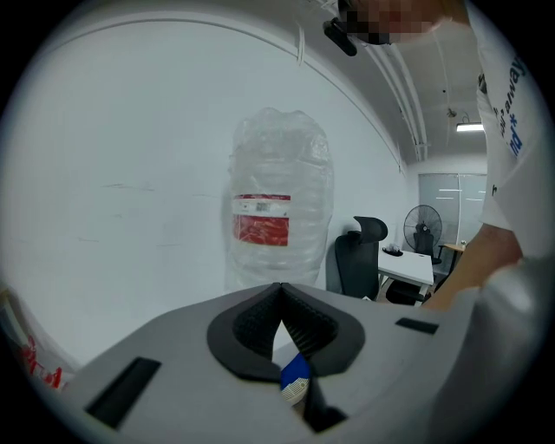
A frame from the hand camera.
> The point at [279, 237]: less than 400 millimetres from camera?
yes
> The point at [287, 259]: less than 500 millimetres from camera?
yes
> The bottle near [282, 213]: less than 100 millimetres from camera?
no
> The point at [196, 284]: less than 600 millimetres from camera?
yes
> The point at [316, 273]: less than 500 millimetres from camera?
yes
> The point at [286, 197]: less than 300 millimetres from camera?
yes
> Estimate how far from the lens the point at [207, 222] is.
around 351 millimetres
> Depth to the point at [312, 266], please.
around 257 millimetres
